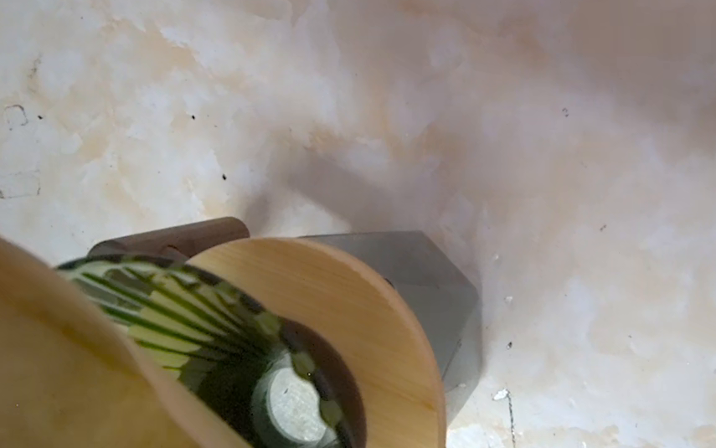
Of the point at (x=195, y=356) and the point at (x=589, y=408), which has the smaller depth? the point at (x=195, y=356)
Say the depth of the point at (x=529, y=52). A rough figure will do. 24 centimetres
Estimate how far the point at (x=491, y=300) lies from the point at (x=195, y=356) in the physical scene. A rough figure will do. 13 centimetres
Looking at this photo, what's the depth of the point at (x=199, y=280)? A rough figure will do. 11 centimetres
